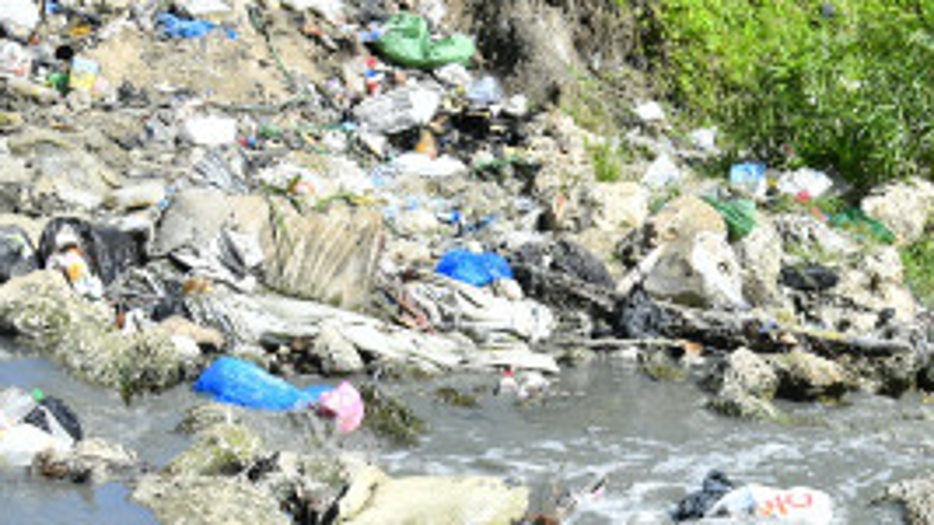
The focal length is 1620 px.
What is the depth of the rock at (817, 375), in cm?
740.2
